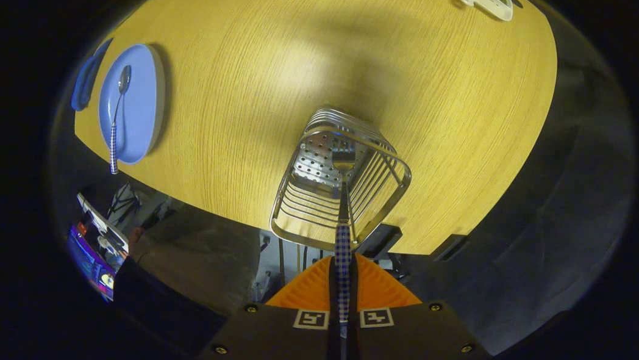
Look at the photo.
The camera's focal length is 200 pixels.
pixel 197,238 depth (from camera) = 41.2 centimetres
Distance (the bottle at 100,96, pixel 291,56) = can't see any bottle
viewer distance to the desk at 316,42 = 15.4 centimetres
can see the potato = N
